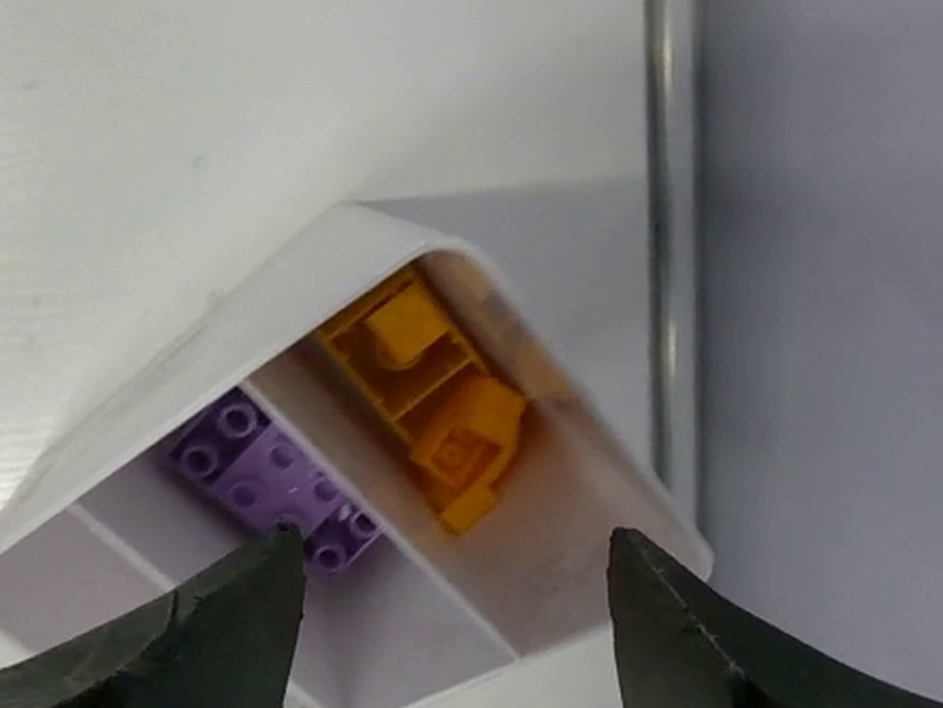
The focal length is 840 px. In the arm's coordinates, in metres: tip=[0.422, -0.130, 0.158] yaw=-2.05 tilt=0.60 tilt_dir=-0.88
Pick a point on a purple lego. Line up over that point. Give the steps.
Purple lego: pixel (274, 483)
Spot straight below the gripper: (379, 401)
Offset right in the image ≈ -0.031 m
Offset up in the image ≈ -0.022 m
Image right, in the arm's axes = (cos(yaw), sin(yaw)) = (cos(-2.05), sin(-2.05)) = (-0.461, -0.887)
Image up, in the arm's axes = (-sin(yaw), cos(yaw)) = (0.887, -0.461)
Move = offset right * image right + offset up * image up = -0.031 * (-0.461, -0.887) + (-0.022) * (0.887, -0.461) = (-0.005, 0.038) m
Target = tip + move = (0.422, -0.130) + (-0.005, 0.038) = (0.417, -0.092) m
Length of the move = sqrt((-0.005)^2 + 0.038^2) = 0.038 m
Lined up before moving (within 0.02 m)? 0.038 >= 0.02, so no
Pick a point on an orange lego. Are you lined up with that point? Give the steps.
Orange lego: pixel (436, 414)
Spot straight below the gripper: (379, 401)
Offset right in the image ≈ 0.017 m
Offset up in the image ≈ -0.007 m
Image right, in the arm's axes = (cos(yaw), sin(yaw)) = (cos(-2.05), sin(-2.05)) = (-0.461, -0.887)
Image up, in the arm's axes = (-sin(yaw), cos(yaw)) = (0.887, -0.461)
Move = offset right * image right + offset up * image up = 0.017 * (-0.461, -0.887) + (-0.007) * (0.887, -0.461) = (-0.014, -0.012) m
Target = tip + move = (0.422, -0.130) + (-0.014, -0.012) = (0.408, -0.142) m
Length of the move = sqrt((-0.014)^2 + (-0.012)^2) = 0.018 m
Lined up (within 0.02 m)? 0.018 < 0.02, so yes
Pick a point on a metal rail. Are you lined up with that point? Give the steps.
Metal rail: pixel (668, 212)
Spot straight below the gripper: (379, 401)
Offset right in the image ≈ 0.113 m
Offset up in the image ≈ 0.046 m
Image right, in the arm's axes = (cos(yaw), sin(yaw)) = (cos(-2.05), sin(-2.05)) = (-0.461, -0.887)
Image up, in the arm's axes = (-sin(yaw), cos(yaw)) = (0.887, -0.461)
Move = offset right * image right + offset up * image up = 0.113 * (-0.461, -0.887) + 0.046 * (0.887, -0.461) = (-0.011, -0.121) m
Target = tip + move = (0.422, -0.130) + (-0.011, -0.121) = (0.411, -0.251) m
Length of the move = sqrt((-0.011)^2 + (-0.121)^2) = 0.121 m
Lined up (within 0.02 m)? 0.121 >= 0.02, so no
